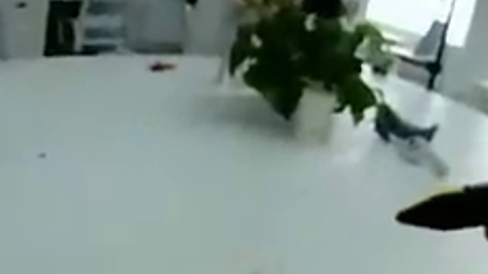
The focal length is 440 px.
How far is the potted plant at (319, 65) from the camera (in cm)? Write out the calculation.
True size: about 31.8 cm
Opposite edges: (262, 10), (367, 111)
Size in the image = sqrt((367 - 262)^2 + (111 - 10)^2) = 146 px
Depth = focal length * true size / size in the image = 440 * 31.8 / 146 = 95.8 cm
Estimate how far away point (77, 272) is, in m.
0.43
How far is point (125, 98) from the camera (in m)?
0.95
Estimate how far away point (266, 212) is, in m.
0.65
